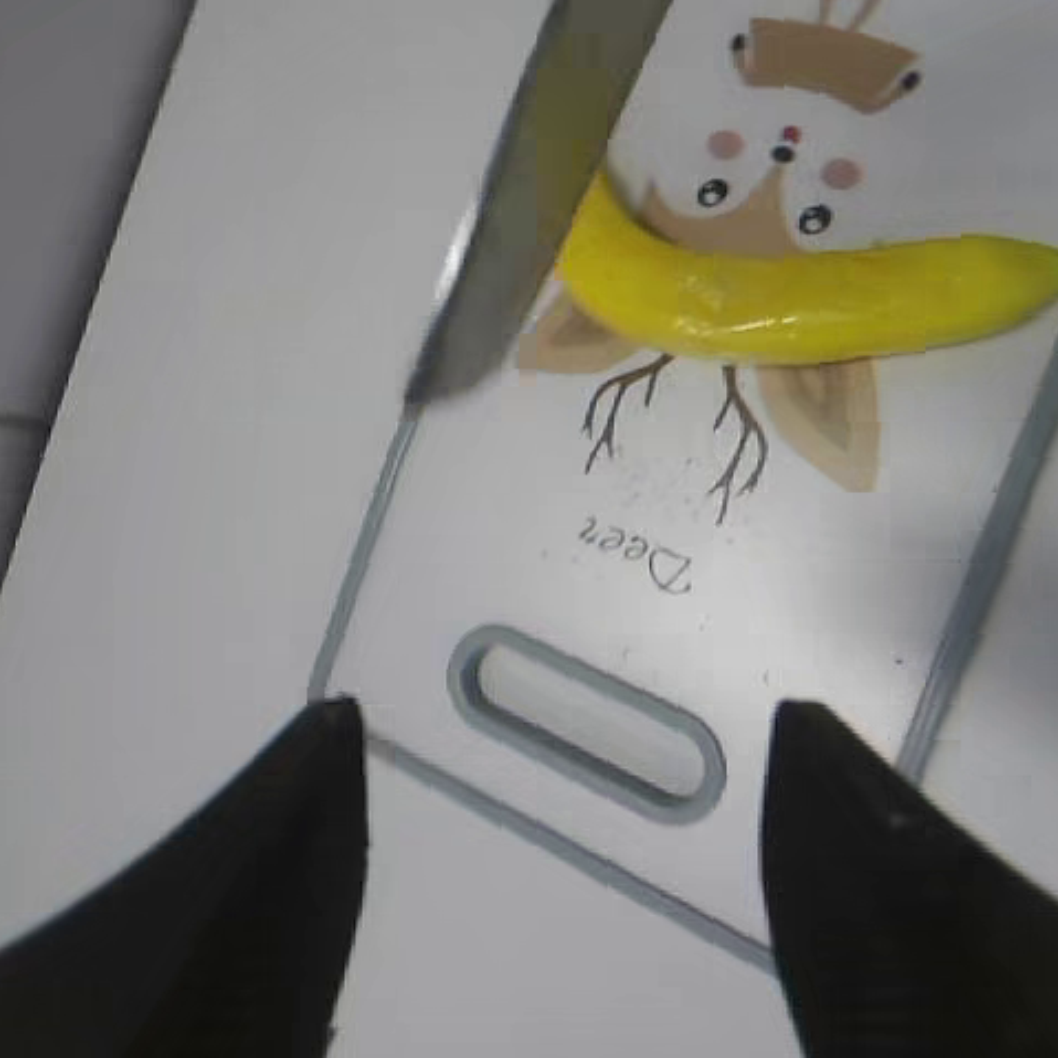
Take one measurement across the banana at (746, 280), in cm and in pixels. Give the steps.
True span: about 14.9 cm
Edges: (562, 250), (1015, 325)
Span in pixels = sqrt((1015 - 562)^2 + (325 - 250)^2) = 459 px
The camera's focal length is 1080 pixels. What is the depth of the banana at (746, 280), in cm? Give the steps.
Distance from the camera = focal length * true span / span in pixels = 1080 * 14.9 / 459 = 35.1 cm
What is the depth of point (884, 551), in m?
0.358
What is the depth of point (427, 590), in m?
0.423
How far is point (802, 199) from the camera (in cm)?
37.5
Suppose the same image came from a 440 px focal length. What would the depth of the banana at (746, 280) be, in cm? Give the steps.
Distance from the camera = focal length * true span / span in pixels = 440 * 14.9 / 459 = 14.3 cm
